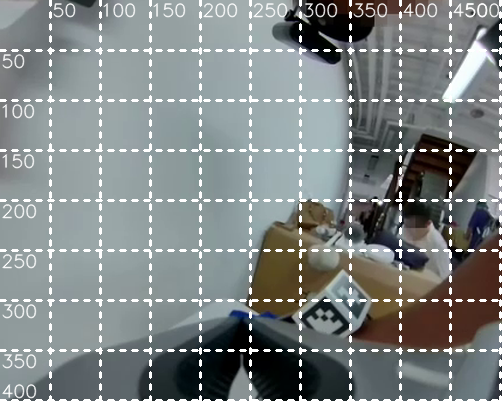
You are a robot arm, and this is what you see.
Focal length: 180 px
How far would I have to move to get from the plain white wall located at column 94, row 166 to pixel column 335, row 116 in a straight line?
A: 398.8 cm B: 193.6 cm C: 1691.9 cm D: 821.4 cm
B
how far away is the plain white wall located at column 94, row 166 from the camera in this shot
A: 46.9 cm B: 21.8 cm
B
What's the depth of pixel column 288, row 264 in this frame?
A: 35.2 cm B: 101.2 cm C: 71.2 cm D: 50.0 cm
C
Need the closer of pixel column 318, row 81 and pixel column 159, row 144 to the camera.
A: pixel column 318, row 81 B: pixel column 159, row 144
B
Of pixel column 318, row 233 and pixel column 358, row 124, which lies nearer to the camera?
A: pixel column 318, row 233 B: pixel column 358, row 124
A
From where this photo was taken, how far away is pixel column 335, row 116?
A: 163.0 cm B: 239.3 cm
A
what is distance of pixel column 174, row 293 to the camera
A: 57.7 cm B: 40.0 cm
B
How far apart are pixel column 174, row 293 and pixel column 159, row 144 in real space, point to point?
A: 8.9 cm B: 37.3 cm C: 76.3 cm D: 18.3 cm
B
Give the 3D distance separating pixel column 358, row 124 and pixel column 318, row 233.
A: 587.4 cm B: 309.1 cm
B
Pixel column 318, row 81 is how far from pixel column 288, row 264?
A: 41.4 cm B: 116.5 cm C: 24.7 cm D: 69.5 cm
B
